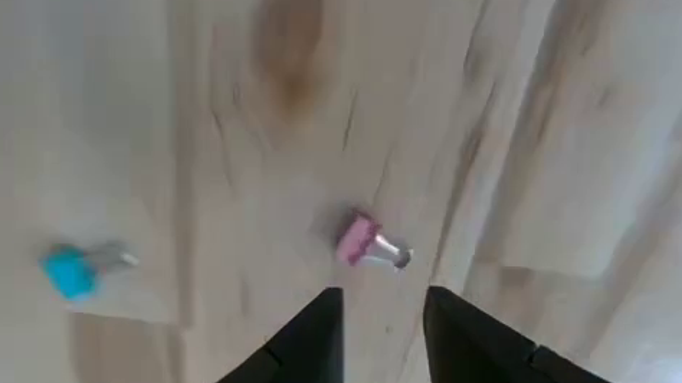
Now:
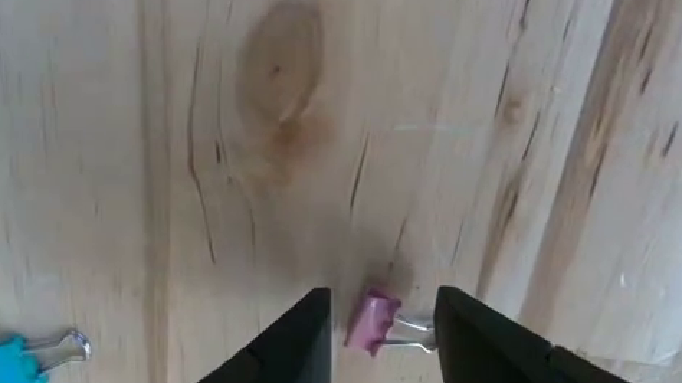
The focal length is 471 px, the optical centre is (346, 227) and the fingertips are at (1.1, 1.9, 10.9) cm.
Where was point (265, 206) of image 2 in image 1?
[274, 145]
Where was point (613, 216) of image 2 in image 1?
[558, 158]
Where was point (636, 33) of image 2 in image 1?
[580, 7]
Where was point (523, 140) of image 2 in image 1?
[484, 96]
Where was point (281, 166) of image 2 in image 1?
[286, 112]
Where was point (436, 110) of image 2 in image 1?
[415, 69]
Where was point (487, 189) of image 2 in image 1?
[454, 135]
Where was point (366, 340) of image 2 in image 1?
[349, 254]
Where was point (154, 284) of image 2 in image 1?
[182, 207]
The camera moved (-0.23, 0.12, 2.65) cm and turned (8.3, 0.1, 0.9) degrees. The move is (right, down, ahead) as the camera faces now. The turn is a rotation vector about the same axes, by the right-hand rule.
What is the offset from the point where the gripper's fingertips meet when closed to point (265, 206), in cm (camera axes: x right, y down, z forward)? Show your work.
In image 1: (274, 145)
Lens distortion: small
Corrected for the turn = (274, 145) rotated by (-8.3, -0.1, -0.9) degrees = (273, 215)
Disparity in y = 215 - 206 = 9 px, too small to triangulate
Depth: about 10.9 cm
Right of the camera = (x - centre x) * depth / focal length = (265 - 346) * 10.9 / 471 = -1.9 cm
Down from the camera = (y - centre y) * depth / focal length = (206 - 227) * 10.9 / 471 = -0.5 cm
Offset = (right, down, depth) - fingertips = (-1.9, -0.5, 10.9) - (1.1, 1.9, 10.9) = (-3.0, -2.4, 0.0) cm
Between the fingers? no
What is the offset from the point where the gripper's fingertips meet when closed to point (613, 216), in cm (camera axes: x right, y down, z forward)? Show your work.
In image 1: (558, 158)
Lens distortion: small
Corrected for the turn = (558, 158) rotated by (-8.3, -0.1, -0.9) degrees = (554, 223)
Disparity in x = 554 - 613 = -59 px
Pixels from centre = 554 - 346 = 208 px
Depth = (focal length * move right - pixels from centre * move ahead) / disparity = (471 * (-0.23) - 208 * 2.65) / (-59) = (-108.33 - 551.2) / (-59) = -659.53 / (-59) = 11.2 cm
Right of the camera = (x - centre x) * depth / focal length = (613 - 346) * 11.2 / 471 = 6.3 cm
Down from the camera = (y - centre y) * depth / focal length = (216 - 227) * 11.2 / 471 = -0.3 cm
Offset = (right, down, depth) - fingertips = (6.3, -0.3, 11.2) - (1.1, 1.9, 10.9) = (5.2, -2.2, 0.3) cm
Between the fingers? no
